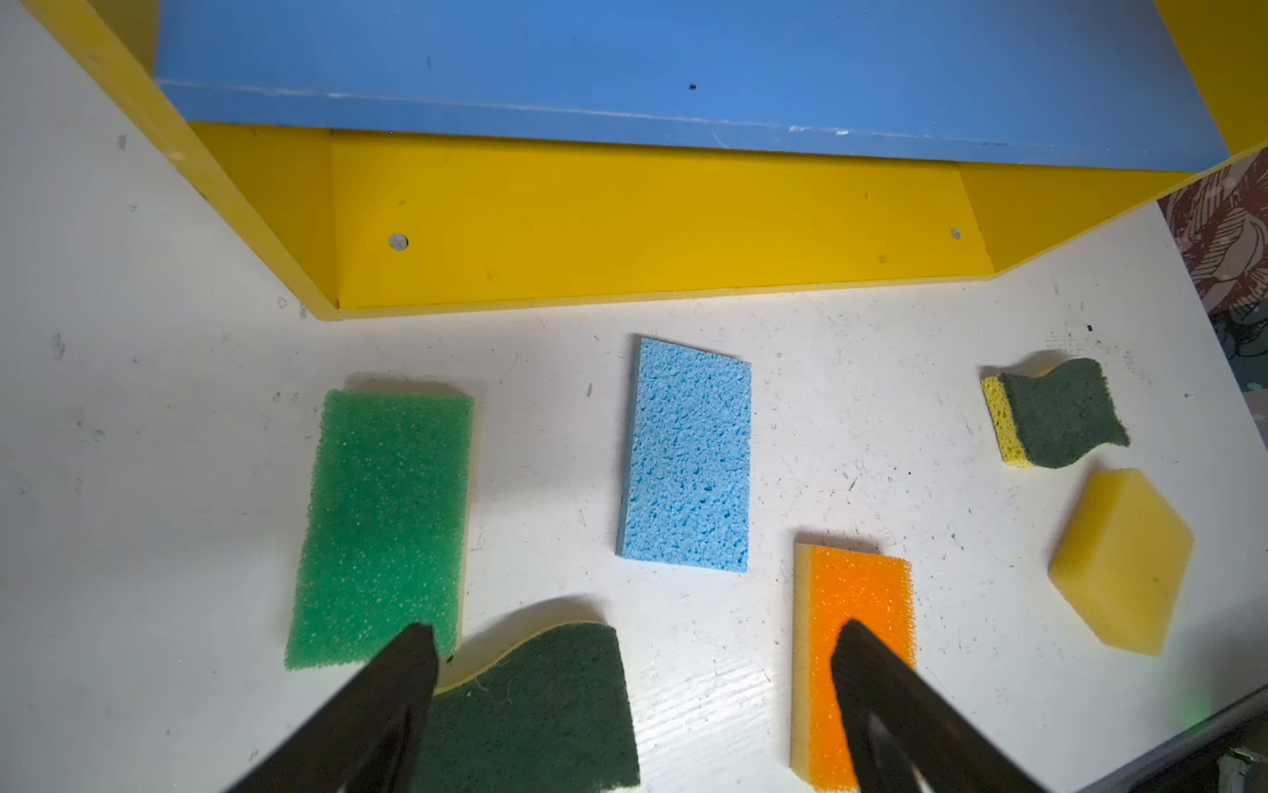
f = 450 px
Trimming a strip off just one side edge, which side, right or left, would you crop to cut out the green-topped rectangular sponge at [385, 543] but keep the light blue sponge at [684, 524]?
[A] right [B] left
B

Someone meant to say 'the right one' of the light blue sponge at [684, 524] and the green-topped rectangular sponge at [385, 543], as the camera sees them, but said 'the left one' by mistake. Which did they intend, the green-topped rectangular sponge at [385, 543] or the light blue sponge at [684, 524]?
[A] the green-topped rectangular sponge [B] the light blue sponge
B

